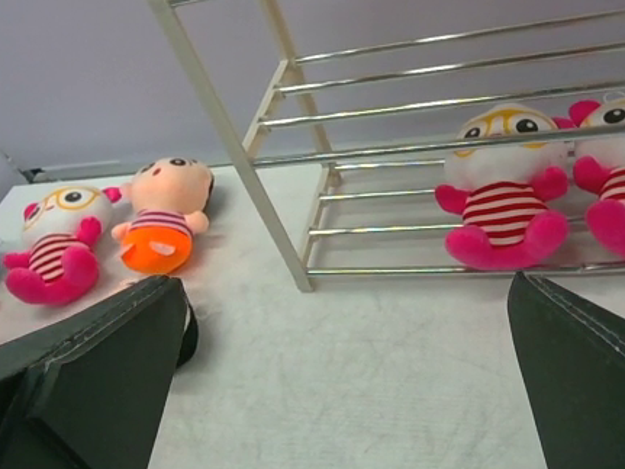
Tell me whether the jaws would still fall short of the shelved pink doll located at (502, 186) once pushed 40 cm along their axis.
No.
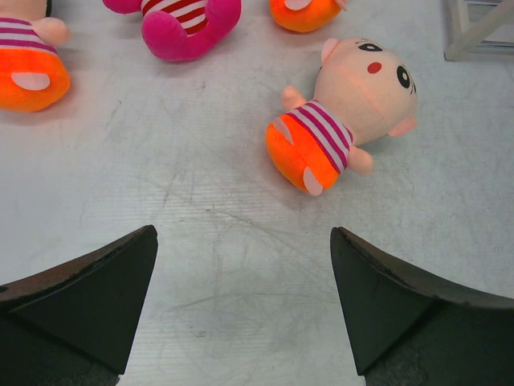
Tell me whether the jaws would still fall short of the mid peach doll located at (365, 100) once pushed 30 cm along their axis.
No.
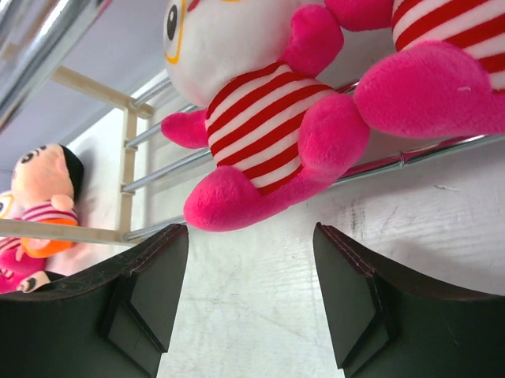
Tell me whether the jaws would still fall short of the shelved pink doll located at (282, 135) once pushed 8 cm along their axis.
No.
